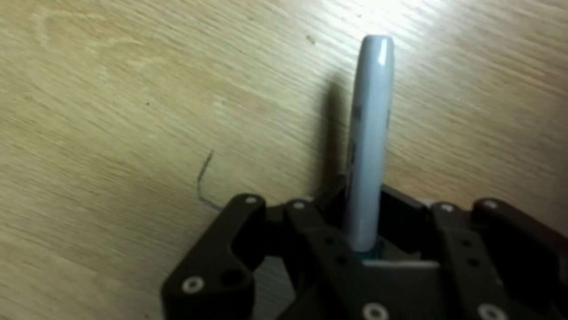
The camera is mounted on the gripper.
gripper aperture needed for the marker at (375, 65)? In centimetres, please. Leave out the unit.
1.4
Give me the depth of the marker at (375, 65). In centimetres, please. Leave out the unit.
12.5
